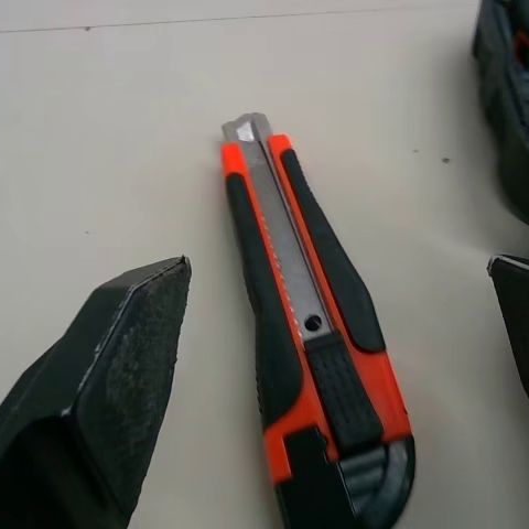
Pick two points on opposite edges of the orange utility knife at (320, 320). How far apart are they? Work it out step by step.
Actual span ≈ 3.4 cm
Endpoints: (255, 331), (375, 312)
Apparent span = √((375 - 255)² + (331 - 312)²) = 121 px
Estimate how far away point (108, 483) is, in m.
0.060
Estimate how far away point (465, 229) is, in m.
0.154
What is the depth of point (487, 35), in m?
0.183
